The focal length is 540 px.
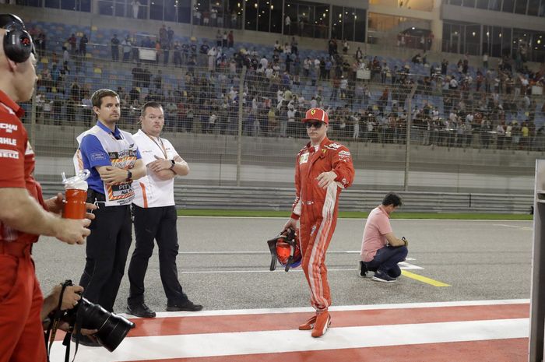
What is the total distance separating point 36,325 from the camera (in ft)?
7.36

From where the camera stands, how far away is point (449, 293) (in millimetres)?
6613

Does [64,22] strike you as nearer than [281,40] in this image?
Yes

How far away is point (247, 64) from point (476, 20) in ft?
68.4

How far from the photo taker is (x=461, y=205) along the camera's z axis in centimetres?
1838

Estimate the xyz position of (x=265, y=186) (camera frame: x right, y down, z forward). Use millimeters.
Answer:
(-241, 178, 17562)

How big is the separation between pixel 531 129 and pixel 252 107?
1157cm

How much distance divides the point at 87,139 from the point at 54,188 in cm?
1158

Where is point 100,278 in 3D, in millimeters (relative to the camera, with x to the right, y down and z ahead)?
(-1406, 797, 4410)

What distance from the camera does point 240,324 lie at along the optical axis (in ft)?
16.6

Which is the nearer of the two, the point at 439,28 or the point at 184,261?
the point at 184,261

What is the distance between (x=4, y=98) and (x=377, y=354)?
135 inches

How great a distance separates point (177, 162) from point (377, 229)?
3.11m

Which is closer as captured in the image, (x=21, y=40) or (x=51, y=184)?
(x=21, y=40)

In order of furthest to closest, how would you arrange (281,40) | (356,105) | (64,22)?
(281,40), (64,22), (356,105)

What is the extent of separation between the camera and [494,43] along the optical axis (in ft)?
128

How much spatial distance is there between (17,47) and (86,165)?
240 cm

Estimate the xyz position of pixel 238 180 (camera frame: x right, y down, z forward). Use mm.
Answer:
(-1025, -24, 16297)

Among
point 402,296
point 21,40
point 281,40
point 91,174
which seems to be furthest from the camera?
point 281,40

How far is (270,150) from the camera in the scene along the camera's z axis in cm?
1759

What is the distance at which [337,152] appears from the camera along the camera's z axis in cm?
492

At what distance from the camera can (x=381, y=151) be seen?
1841 cm

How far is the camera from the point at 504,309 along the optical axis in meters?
5.89
